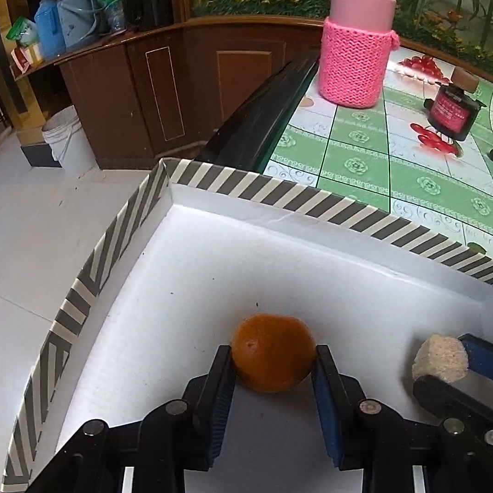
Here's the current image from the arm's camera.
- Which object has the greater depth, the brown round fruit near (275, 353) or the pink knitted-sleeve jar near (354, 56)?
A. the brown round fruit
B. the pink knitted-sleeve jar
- B
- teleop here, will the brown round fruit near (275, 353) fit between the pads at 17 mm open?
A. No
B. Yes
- A
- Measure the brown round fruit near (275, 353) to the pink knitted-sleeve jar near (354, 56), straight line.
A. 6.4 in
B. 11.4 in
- B
